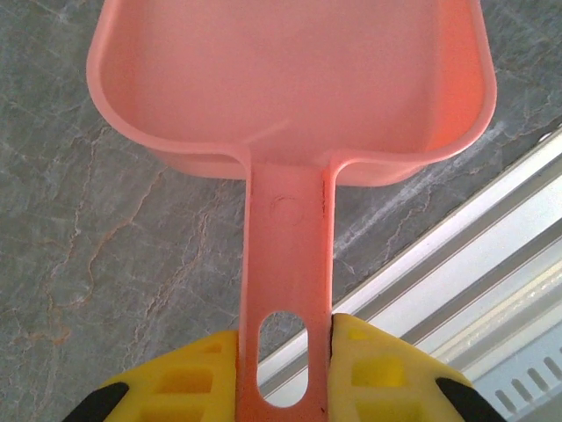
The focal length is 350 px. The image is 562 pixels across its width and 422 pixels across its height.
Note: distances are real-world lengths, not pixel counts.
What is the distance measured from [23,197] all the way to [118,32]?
0.114 metres

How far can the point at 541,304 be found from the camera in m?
0.193

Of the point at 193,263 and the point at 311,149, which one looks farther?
the point at 193,263

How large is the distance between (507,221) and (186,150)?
17.3 cm

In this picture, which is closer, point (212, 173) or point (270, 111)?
point (212, 173)

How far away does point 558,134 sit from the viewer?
6.91 inches

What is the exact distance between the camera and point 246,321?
8.9 centimetres

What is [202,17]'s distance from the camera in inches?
6.09

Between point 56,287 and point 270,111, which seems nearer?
point 270,111

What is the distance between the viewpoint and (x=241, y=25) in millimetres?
156

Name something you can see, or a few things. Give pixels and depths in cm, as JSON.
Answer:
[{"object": "pan", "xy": [290, 79], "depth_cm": 15.3}]

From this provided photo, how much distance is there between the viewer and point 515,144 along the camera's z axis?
0.177 metres

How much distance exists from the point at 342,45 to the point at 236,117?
0.058 metres

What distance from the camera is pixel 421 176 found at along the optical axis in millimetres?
181

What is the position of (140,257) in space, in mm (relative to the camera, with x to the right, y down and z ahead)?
(-76, 25, 191)

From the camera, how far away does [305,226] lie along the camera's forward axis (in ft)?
0.317

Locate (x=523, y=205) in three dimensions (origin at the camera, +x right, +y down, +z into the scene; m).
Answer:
(0.132, -0.004, 0.183)

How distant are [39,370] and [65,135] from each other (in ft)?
0.464
